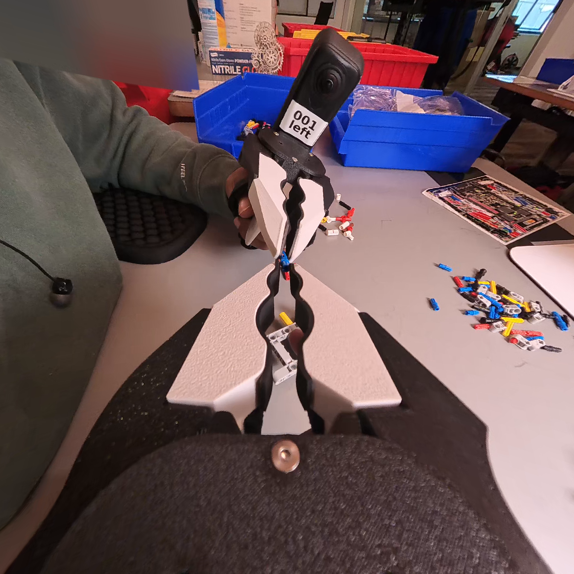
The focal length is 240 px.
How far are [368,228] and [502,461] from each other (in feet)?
0.950

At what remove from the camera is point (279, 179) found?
0.621 ft

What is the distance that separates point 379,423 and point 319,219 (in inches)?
6.13

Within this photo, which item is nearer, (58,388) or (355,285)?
(58,388)

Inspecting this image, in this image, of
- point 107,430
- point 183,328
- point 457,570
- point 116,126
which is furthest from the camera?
point 116,126

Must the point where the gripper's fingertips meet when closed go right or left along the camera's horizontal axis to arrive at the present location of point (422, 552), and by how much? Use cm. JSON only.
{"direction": "right", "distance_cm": 2.2}

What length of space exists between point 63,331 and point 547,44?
223.93 inches

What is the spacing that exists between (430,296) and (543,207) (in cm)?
36.7

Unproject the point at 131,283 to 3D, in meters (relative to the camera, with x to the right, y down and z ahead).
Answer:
(-0.176, -0.004, 0.273)

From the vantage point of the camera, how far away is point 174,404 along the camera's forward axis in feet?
0.207

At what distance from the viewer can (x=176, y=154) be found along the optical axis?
1.075ft

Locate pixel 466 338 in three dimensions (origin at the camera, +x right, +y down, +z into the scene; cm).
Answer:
(18.6, 5.3, 25.0)

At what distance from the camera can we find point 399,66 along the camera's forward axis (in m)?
0.649

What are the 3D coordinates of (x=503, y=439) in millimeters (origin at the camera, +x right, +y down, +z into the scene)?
(172, 121, 191)

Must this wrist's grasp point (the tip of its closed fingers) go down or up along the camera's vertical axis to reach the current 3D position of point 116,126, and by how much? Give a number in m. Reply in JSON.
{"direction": "up", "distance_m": 0.198}

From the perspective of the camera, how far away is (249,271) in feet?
0.965

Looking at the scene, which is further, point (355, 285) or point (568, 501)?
point (355, 285)

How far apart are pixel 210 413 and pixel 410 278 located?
0.301 metres

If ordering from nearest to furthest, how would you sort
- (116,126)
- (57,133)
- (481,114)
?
(57,133), (116,126), (481,114)

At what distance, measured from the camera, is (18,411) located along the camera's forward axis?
6.07 inches

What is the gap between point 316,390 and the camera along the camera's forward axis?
0.230ft

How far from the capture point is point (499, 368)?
9.06 inches

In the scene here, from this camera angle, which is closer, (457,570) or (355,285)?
(457,570)

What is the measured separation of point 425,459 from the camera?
0.172 feet

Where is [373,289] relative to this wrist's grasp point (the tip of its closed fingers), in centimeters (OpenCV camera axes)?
(10.3, 1.8, 13.4)

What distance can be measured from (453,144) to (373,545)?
0.610m

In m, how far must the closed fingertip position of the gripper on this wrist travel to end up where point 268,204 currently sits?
0.047
